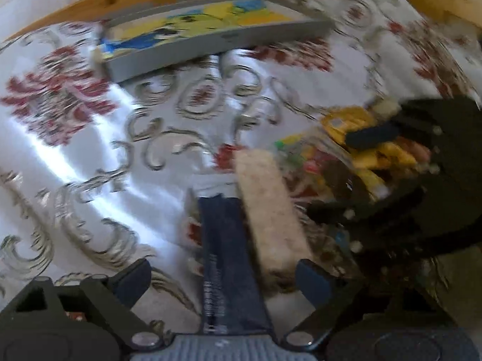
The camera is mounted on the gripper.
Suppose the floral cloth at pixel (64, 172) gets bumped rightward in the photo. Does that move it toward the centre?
Yes.
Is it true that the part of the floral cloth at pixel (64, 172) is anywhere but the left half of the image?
No.
